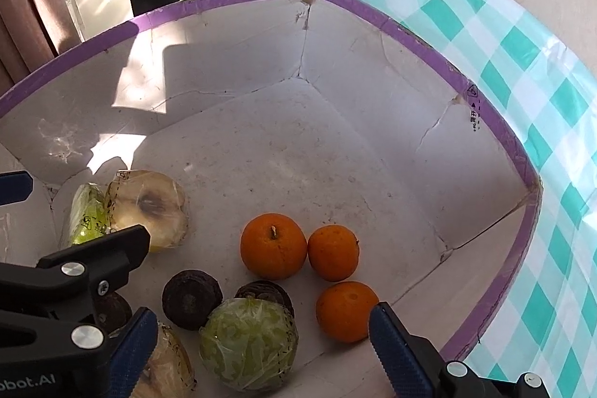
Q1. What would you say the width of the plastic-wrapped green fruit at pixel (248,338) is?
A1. Approximately 2.2 in.

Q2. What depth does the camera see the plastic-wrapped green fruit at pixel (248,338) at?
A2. Approximately 5.9 in.

